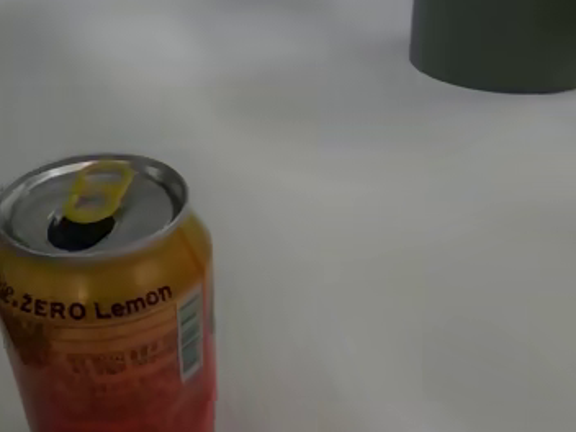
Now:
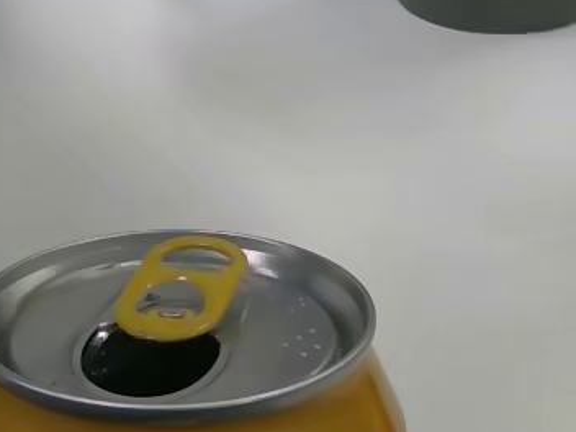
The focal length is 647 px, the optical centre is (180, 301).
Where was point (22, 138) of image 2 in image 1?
[74, 127]
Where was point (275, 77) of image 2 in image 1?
[305, 106]
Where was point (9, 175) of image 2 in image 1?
[61, 152]
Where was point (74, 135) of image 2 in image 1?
[122, 129]
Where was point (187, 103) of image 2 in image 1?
[226, 117]
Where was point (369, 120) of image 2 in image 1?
[387, 142]
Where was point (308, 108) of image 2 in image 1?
[334, 130]
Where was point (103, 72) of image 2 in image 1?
[150, 89]
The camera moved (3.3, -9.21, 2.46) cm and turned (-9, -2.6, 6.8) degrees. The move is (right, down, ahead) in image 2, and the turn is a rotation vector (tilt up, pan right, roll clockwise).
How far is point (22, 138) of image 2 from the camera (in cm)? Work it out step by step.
In image 1: (74, 127)
Lens distortion: small
With the camera's turn undone = (74, 127) rotated by (9, 2.6, -6.8) degrees = (72, 27)
Parallax in y = 27 - 138 = -111 px
Pixels from centre = 27 - 301 = -274 px
Depth = (focal length · move down - pixels from centre · move ahead) / parallax = (647 · (-9.21) - (-274) · 2.46) / (-111) = (-5958.87 - (-674.04)) / (-111) = -5284.83 / (-111) = 47.6 cm
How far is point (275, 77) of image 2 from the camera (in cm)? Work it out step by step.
In image 1: (305, 106)
Lens distortion: small
With the camera's turn undone = (305, 106) rotated by (9, 2.6, -6.8) degrees = (313, -30)
Parallax in y = -30 - 77 = -107 px
Pixels from centre = -30 - 301 = -331 px
Depth = (focal length · move down - pixels from centre · move ahead) / parallax = (647 · (-9.21) - (-331) · 2.46) / (-107) = (-5958.87 - (-814.26)) / (-107) = -5144.61 / (-107) = 48.1 cm
